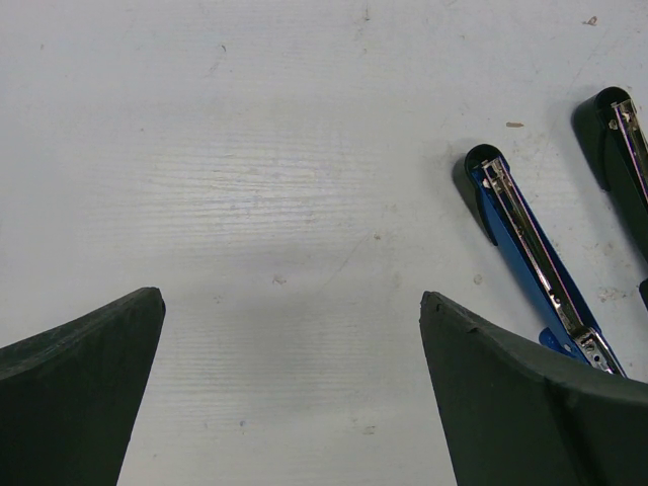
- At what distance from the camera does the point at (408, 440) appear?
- 30.3 cm
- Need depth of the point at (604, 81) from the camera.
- 31.8 cm
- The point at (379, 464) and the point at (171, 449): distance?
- 14.1 cm
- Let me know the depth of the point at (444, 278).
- 30.4 cm
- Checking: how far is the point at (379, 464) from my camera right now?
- 30.0 cm
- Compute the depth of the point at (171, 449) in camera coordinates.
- 28.1 cm
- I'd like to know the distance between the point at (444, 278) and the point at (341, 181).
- 9.7 cm
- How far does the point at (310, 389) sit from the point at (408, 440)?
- 7.8 cm
